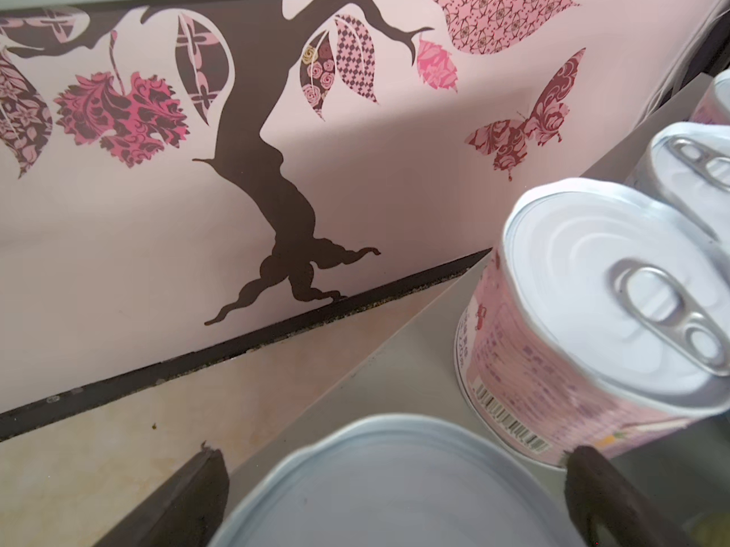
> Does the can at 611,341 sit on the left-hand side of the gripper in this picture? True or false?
False.
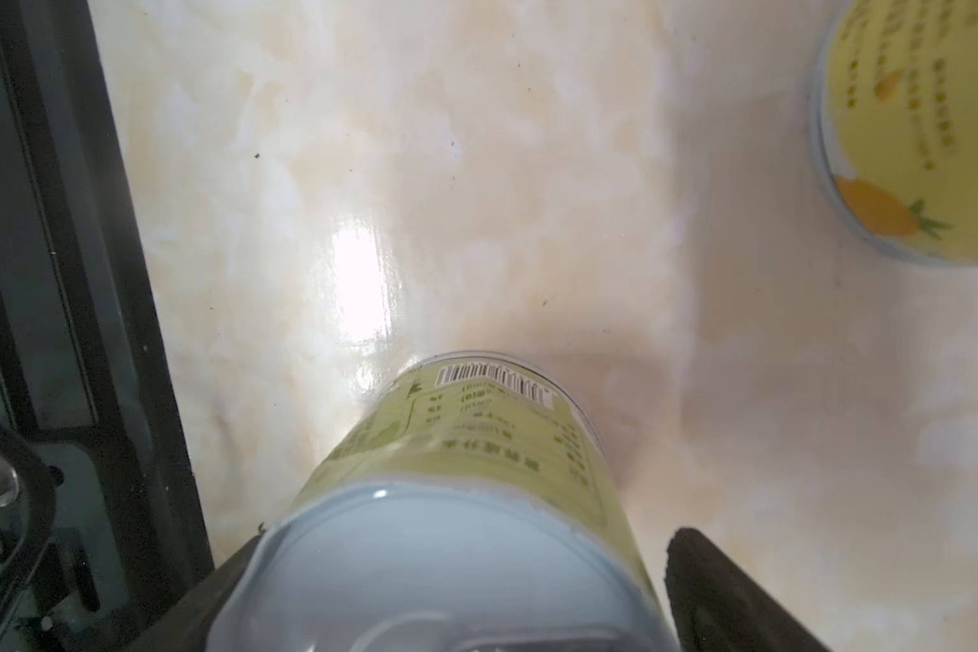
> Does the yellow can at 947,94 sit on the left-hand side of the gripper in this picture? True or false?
False.
